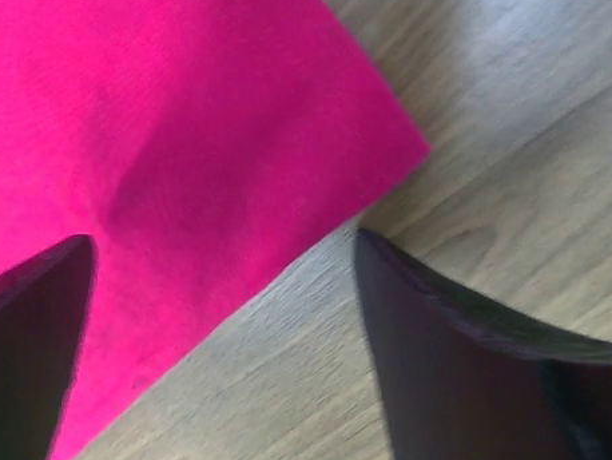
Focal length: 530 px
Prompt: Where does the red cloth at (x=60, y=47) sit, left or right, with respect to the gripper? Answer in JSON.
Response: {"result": "left"}

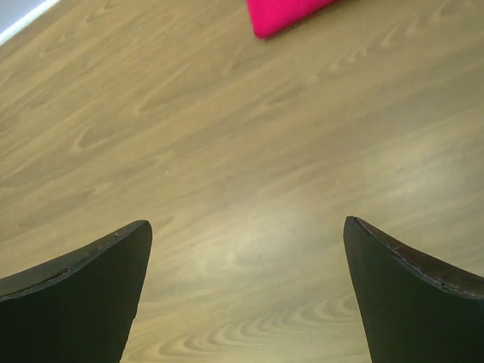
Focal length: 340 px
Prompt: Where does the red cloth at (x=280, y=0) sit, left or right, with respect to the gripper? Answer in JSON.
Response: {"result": "right"}

